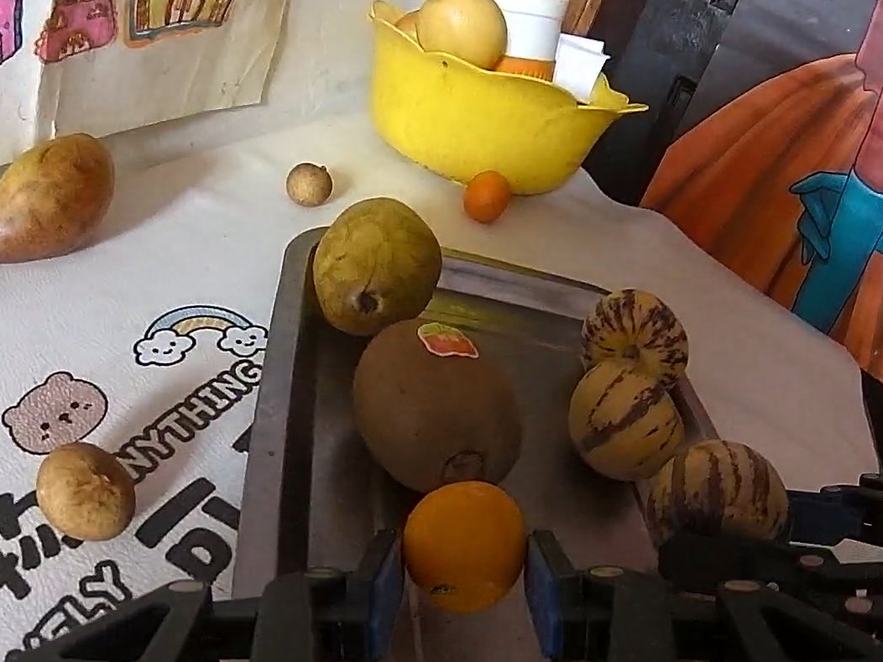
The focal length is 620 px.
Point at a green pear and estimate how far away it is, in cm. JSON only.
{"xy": [376, 277], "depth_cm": 23.2}
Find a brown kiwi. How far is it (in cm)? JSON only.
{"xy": [437, 407], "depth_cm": 18.6}
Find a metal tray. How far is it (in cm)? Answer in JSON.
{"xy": [290, 352], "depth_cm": 22.0}
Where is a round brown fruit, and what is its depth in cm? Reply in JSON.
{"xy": [85, 492], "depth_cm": 14.1}
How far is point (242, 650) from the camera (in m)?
0.09
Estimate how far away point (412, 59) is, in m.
0.35
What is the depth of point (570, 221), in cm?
45.3
